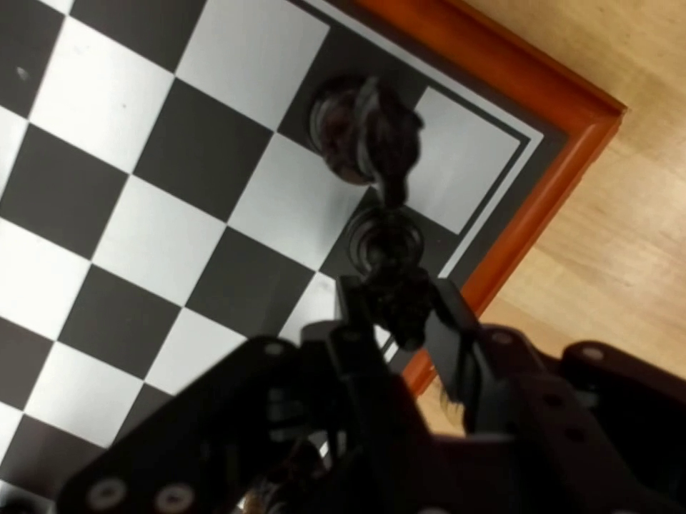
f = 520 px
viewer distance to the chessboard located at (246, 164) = 0.190 metres
